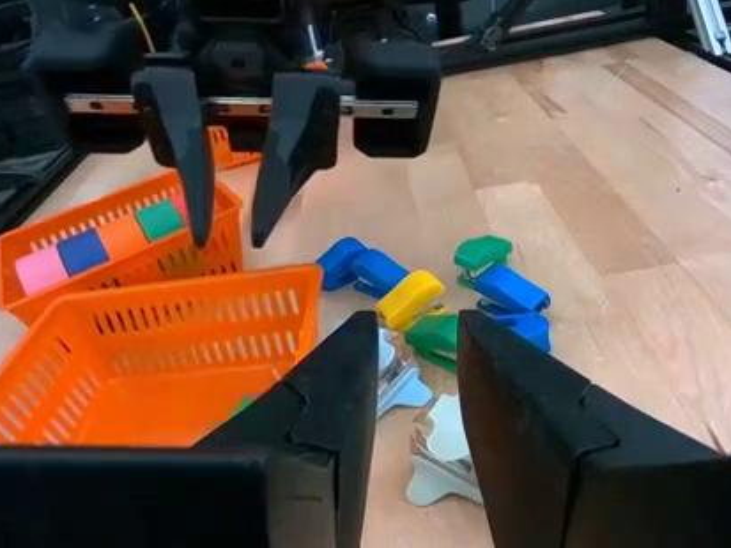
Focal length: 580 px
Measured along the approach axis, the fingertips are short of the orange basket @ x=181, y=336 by 18.4 cm.
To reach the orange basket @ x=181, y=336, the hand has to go left.
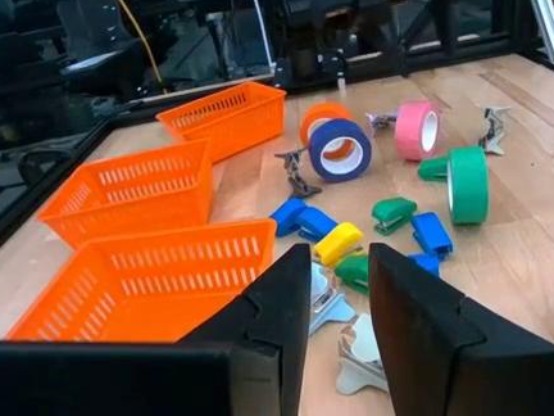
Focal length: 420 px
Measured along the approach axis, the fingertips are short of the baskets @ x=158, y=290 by 18.3 cm.
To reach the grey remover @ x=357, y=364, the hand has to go right.
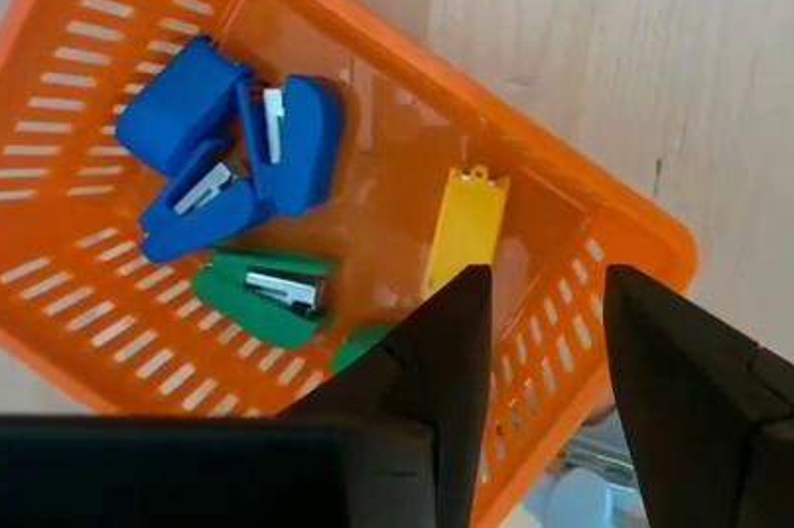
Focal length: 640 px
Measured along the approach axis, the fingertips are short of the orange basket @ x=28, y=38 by 4.8 cm.
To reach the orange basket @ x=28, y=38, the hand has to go left.
